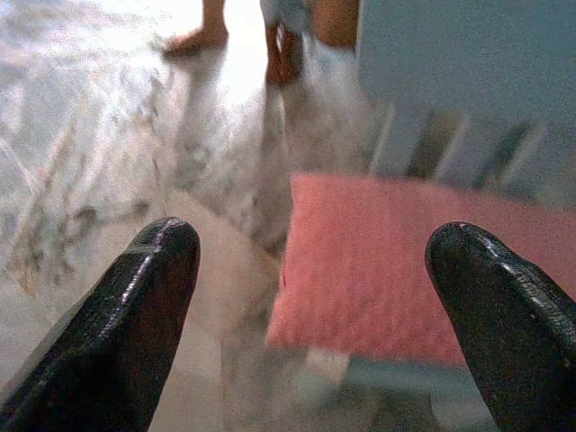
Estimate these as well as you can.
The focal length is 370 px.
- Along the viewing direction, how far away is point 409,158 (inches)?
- 19.4 inches
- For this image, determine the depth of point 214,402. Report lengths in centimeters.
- 68.0 centimeters
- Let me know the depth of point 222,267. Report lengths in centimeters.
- 82.7 centimeters
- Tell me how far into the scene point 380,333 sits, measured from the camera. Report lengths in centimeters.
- 40.2 centimeters
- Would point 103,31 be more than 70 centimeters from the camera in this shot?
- Yes
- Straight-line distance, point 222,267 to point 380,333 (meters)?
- 0.495 meters
